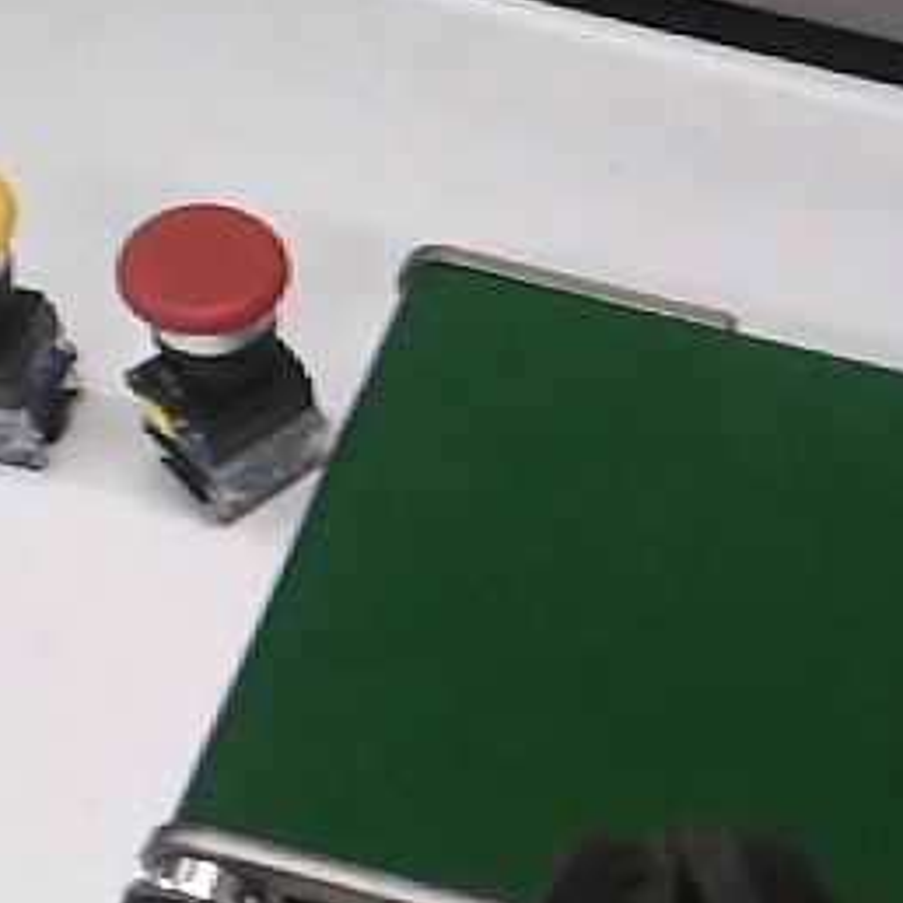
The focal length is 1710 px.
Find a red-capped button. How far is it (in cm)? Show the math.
Location: (201, 264)
Edge pixels: (117, 269), (288, 269)
Apparent size = 288 - 117 = 171 px
Physical size ≈ 3.7 cm
Distance from the camera = focal length · physical size / apparent size = 1710 · 3.7 / 171 = 37.0 cm
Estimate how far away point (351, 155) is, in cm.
51.1
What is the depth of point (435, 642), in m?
0.342
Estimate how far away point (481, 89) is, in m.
0.532
